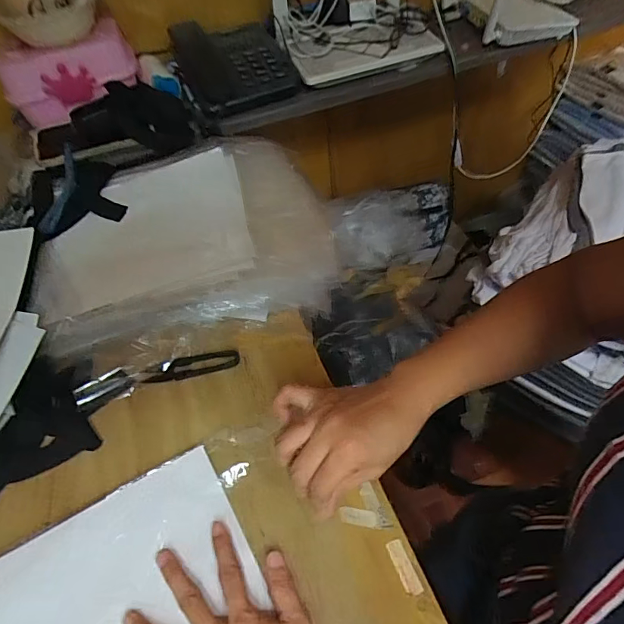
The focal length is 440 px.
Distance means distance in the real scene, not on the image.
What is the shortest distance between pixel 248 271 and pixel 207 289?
4.6 cm

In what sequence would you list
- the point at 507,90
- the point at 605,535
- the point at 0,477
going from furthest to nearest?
the point at 507,90, the point at 0,477, the point at 605,535

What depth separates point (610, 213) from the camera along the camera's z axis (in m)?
0.730

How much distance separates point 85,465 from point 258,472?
0.162m

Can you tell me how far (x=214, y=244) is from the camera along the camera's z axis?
1.566 feet

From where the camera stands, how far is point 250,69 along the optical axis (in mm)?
653

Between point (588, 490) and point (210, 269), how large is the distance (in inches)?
14.57

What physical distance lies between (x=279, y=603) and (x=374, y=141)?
32.65 inches

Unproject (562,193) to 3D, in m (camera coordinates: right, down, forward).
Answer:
(0.440, -0.208, 0.781)

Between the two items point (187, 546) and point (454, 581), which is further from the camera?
point (454, 581)

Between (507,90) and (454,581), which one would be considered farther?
(507,90)

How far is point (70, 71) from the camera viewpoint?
1.912 feet

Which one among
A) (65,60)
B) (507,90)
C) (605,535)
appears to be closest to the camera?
(605,535)

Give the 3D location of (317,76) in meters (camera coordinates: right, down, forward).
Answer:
(0.008, -0.344, 0.651)

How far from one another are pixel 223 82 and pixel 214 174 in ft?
0.552

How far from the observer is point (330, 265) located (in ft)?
1.641

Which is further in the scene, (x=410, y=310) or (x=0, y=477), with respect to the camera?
(x=410, y=310)

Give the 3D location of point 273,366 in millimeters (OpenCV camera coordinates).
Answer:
(-39, 54, 447)

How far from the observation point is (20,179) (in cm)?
58.5

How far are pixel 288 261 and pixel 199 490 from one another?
238mm

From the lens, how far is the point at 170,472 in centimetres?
37.8

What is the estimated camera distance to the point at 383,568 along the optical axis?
326 mm

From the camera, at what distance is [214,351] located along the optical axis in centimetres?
46.5
